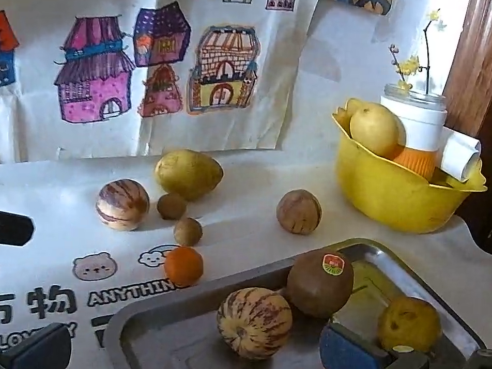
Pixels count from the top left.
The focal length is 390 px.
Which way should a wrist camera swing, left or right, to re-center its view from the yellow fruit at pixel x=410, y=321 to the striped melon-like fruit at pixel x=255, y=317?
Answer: Left
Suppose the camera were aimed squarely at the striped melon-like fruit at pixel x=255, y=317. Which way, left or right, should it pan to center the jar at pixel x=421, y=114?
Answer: Right
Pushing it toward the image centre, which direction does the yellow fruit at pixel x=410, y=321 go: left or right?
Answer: Left
